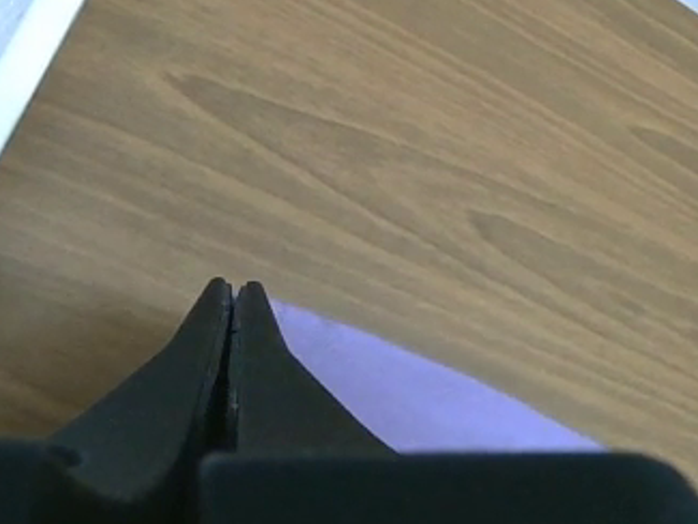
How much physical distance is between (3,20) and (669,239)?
0.904ft

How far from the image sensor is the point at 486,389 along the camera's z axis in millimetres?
314

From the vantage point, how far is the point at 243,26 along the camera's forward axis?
285mm

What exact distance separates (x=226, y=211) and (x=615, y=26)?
0.196 metres

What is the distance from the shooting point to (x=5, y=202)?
0.244 meters

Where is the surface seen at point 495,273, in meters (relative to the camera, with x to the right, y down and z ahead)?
(0.054, 0.004, 0.322)

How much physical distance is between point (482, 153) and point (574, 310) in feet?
0.233

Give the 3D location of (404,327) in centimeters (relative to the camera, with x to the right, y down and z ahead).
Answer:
(1.9, 2.3, 30.2)

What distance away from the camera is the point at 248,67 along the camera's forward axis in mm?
284

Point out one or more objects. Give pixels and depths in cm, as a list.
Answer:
- shirt (480, 415): 31.2 cm

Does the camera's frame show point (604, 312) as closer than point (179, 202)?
No

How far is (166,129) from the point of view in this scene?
269 mm

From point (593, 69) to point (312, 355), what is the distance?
0.174 meters

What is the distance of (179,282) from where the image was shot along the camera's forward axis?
266 millimetres

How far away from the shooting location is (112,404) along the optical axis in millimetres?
91

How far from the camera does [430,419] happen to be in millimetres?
302

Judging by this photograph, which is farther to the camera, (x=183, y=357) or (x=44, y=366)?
(x=44, y=366)
